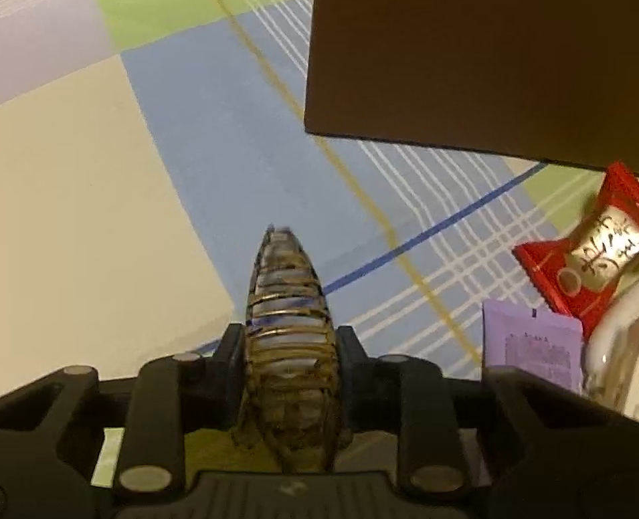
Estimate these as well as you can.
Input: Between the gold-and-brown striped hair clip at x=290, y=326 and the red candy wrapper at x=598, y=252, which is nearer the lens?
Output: the gold-and-brown striped hair clip
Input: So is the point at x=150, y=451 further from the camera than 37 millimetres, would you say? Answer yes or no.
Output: yes
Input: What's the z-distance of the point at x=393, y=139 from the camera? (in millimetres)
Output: 223 millimetres
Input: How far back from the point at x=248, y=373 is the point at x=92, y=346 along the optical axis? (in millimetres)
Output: 44 millimetres
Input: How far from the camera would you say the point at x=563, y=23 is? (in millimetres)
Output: 157 millimetres
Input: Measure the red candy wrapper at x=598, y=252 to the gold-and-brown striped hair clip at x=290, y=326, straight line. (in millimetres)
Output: 132 millimetres
